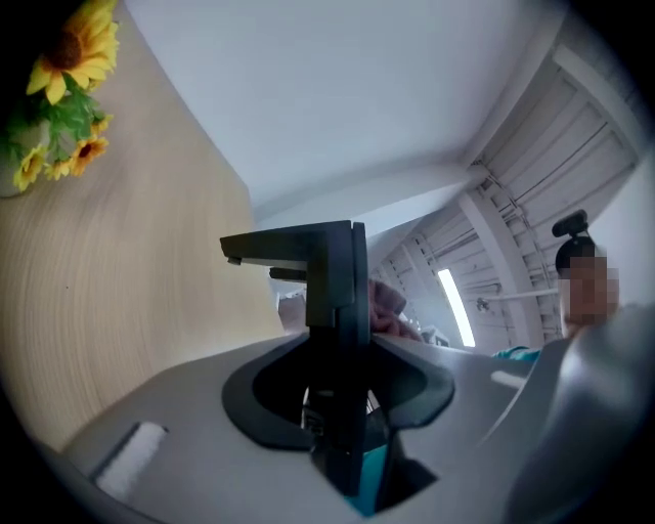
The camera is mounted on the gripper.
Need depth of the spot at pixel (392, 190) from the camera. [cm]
The depth is 104.7 cm.

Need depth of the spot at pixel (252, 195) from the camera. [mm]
I'd estimate 824 mm.

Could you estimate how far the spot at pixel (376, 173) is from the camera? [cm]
Estimated at 95.4 cm.

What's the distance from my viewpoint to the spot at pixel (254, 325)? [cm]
It's 40.9 cm away.

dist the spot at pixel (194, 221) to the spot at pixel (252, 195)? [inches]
25.5 in

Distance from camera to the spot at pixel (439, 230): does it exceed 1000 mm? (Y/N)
Y

